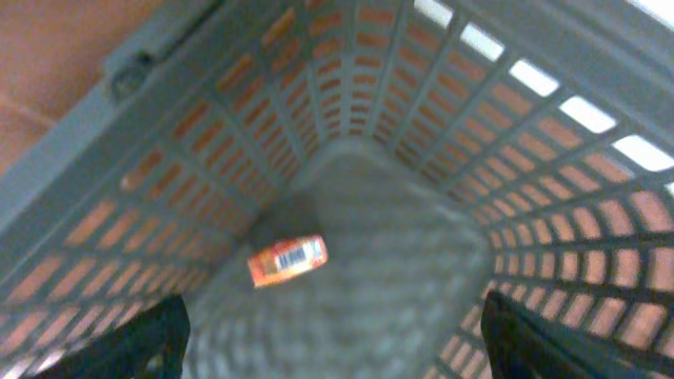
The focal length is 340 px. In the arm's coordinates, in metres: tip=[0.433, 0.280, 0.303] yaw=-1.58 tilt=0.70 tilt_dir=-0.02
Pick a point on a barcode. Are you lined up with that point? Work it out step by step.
Barcode: at (296, 257)
Spot straight below the gripper: (332, 284)
Gap right in the image ≈ -0.034 m
Gap up in the image ≈ 0.026 m
Image right, in the arm's axes = (cos(yaw), sin(yaw)) = (cos(-1.58), sin(-1.58)) = (-0.009, -1.000)
Image up, in the arm's axes = (-sin(yaw), cos(yaw)) = (1.000, -0.009)
Move = gap right * image right + gap up * image up = -0.034 * (-0.009, -1.000) + 0.026 * (1.000, -0.009) = (0.026, 0.034) m
New position = tip + move = (0.433, 0.280) + (0.026, 0.034) = (0.459, 0.314) m
Length of the move = sqrt(0.026^2 + 0.034^2) = 0.043 m
Lined up (within 0.02 m)? 0.043 >= 0.02, so no
